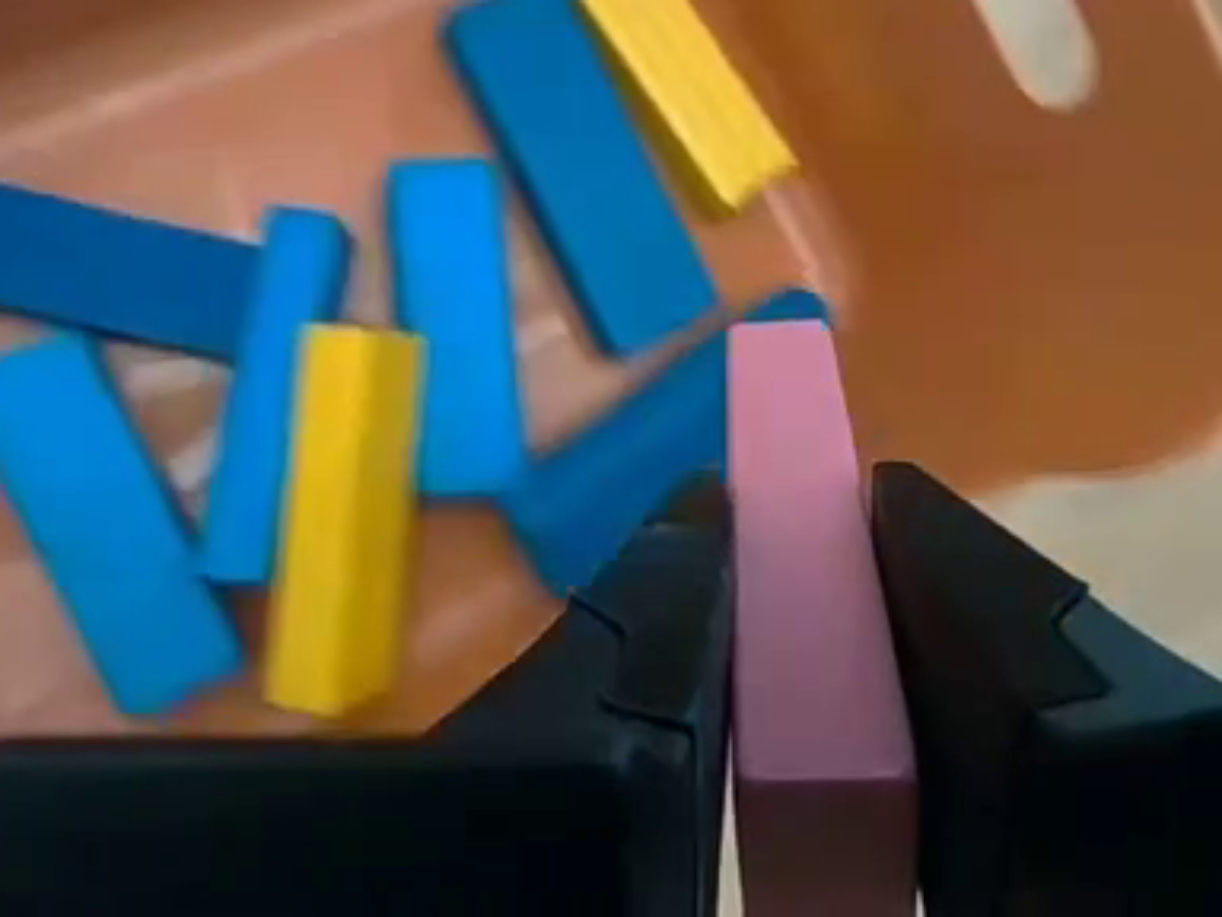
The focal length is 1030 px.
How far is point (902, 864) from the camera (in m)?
0.078
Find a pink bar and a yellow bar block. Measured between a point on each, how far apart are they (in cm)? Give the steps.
Pink bar: at (819, 724), depth: about 7.9 cm
Yellow bar block: at (345, 523), depth: about 19.9 cm
Difference across the image: about 7.5 cm
Depth difference = 19.9 - 7.9 = 12.0 cm
Total distance = sqrt(difference across the image^2 + depth difference^2) = sqrt(7.5^2 + 12.0^2) = 14.2 cm
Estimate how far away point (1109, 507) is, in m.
0.304
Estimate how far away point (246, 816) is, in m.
0.035
